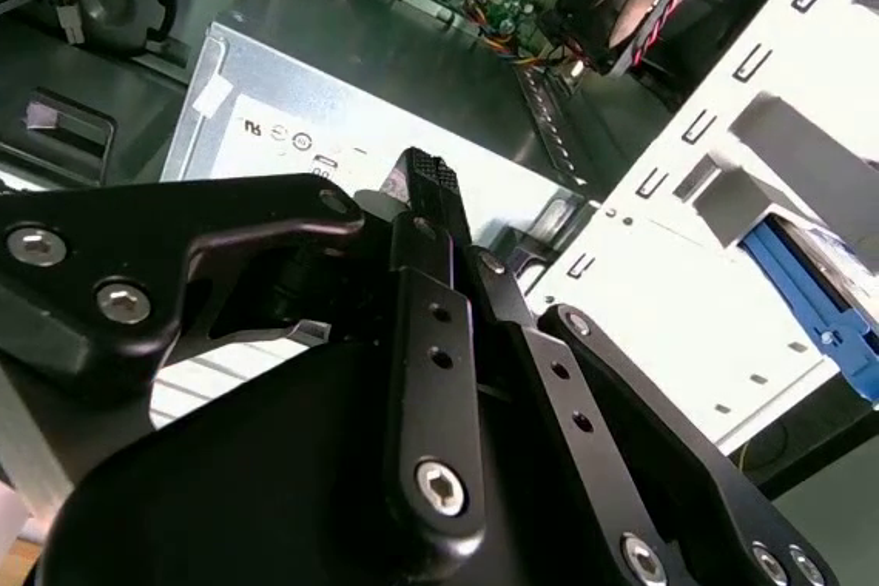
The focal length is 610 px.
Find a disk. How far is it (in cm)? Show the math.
Location: (815, 303)
Edge pixels: (803, 326), (841, 295)
Apparent size = √((841 - 803)² + (326 - 295)²) = 49 px
True size ≈ 2.3 cm
Depth = focal length · true size / apparent size = 610 · 2.3 / 49 = 28.6 cm
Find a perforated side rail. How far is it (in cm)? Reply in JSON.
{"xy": [679, 250], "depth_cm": 41.8}
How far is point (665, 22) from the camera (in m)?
0.184
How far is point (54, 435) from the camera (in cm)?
6.5
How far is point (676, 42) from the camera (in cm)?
18.7
